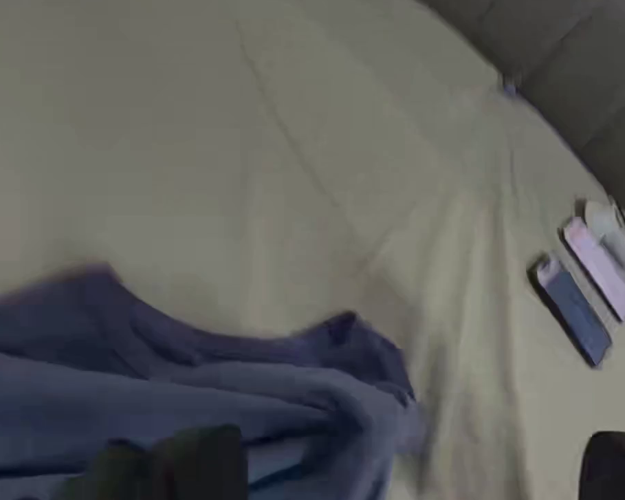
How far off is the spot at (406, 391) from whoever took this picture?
approx. 28 cm
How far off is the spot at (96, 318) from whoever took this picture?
approx. 24 cm
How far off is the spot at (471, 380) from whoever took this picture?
approx. 32 cm
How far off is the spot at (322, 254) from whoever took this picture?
approx. 34 cm
